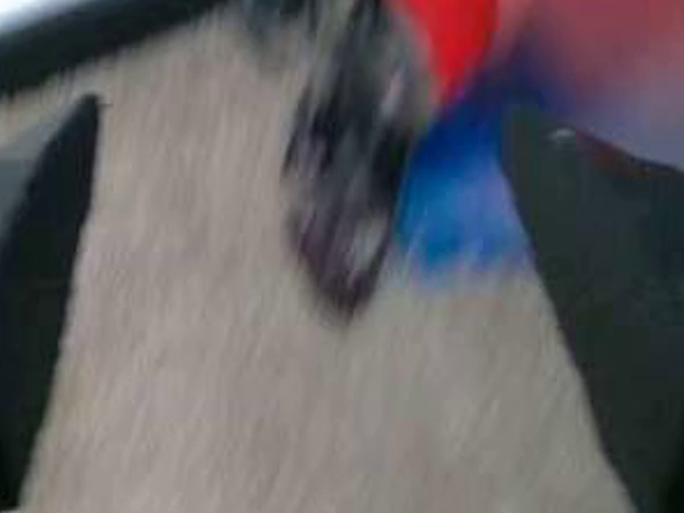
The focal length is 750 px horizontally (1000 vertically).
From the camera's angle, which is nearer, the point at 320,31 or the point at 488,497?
the point at 488,497

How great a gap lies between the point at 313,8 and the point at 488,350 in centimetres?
20.4

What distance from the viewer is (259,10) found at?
48.6 centimetres

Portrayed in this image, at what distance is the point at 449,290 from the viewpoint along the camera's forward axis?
42.2cm

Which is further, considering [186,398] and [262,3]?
[262,3]

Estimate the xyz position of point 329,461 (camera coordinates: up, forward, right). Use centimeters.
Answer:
(-7.6, 38.7, -0.8)

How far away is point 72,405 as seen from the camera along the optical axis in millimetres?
398

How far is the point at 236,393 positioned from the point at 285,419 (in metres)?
0.028

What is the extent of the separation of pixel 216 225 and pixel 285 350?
7.4 cm

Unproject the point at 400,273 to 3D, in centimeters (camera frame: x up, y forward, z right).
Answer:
(-0.6, 42.6, 3.2)

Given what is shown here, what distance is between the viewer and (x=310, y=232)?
43.4 cm

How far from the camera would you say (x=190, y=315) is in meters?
0.418

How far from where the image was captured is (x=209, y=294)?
16.64 inches

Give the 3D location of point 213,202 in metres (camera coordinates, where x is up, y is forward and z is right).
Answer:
(0.025, 0.446, -0.078)

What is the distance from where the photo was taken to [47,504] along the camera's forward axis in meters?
0.376

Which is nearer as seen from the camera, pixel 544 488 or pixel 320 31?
pixel 544 488

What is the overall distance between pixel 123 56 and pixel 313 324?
0.200 metres

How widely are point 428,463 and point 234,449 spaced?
0.097m

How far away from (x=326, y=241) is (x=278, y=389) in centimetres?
7.1

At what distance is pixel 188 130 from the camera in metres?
0.466

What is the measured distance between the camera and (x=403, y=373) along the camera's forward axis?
1.329 feet
